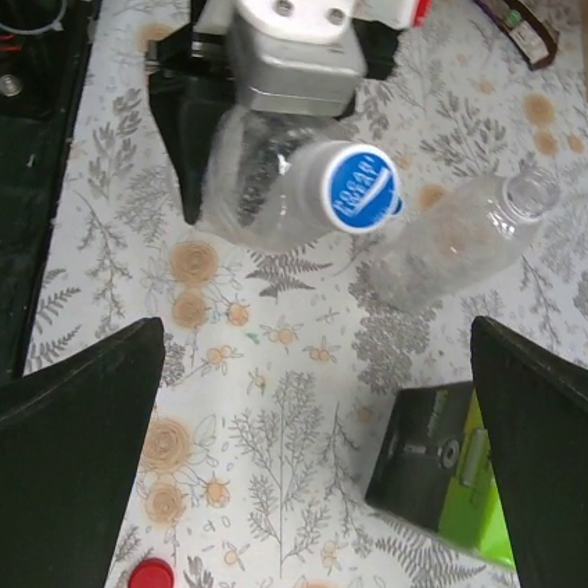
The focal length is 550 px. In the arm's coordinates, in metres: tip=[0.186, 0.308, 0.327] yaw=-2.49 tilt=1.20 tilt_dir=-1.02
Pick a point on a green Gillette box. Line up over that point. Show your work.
Green Gillette box: at (433, 480)
Going straight down, the gripper lands at: (217, 402)
Gap right in the image: about 0.130 m
Gap up in the image: about -0.052 m
Image right, in the arm's axes = (cos(yaw), sin(yaw)) = (cos(-2.49), sin(-2.49)) = (-0.795, -0.606)
Image up, in the arm's axes = (-sin(yaw), cos(yaw)) = (0.606, -0.795)
Move = gap right * image right + gap up * image up = 0.130 * (-0.795, -0.606) + (-0.052) * (0.606, -0.795) = (-0.135, -0.037) m
Target = tip + move = (0.186, 0.308) + (-0.135, -0.037) = (0.051, 0.271) m
Distance to move = sqrt((-0.135)^2 + (-0.037)^2) = 0.140 m
Lined up already (within 0.02 m)? 0.140 >= 0.02, so no
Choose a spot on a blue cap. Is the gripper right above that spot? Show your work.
Blue cap: at (365, 199)
Going straight down, the gripper lands at: (217, 402)
Gap right in the image: about 0.019 m
Gap up in the image: about 0.046 m
Image right, in the arm's axes = (cos(yaw), sin(yaw)) = (cos(-2.49), sin(-2.49)) = (-0.795, -0.606)
Image up, in the arm's axes = (-sin(yaw), cos(yaw)) = (0.606, -0.795)
Move = gap right * image right + gap up * image up = 0.019 * (-0.795, -0.606) + 0.046 * (0.606, -0.795) = (0.013, -0.048) m
Target = tip + move = (0.186, 0.308) + (0.013, -0.048) = (0.199, 0.260) m
Distance to move = sqrt(0.013^2 + (-0.048)^2) = 0.050 m
Lined up (within 0.02 m)? 0.050 >= 0.02, so no
